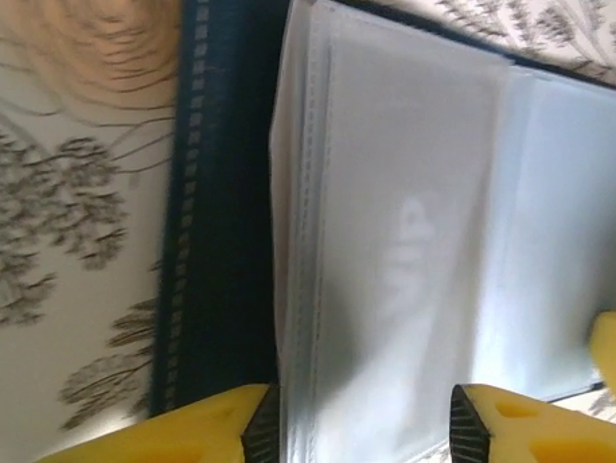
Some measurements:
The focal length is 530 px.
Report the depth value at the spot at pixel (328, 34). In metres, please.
0.104 m.

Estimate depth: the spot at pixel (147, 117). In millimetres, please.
97 mm.

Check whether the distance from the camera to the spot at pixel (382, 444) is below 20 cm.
Yep.

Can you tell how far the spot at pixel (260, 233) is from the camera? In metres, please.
0.110 m.

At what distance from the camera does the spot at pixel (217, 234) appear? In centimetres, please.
10.6 cm.

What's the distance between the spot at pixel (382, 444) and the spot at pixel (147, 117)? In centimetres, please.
9.2 cm.

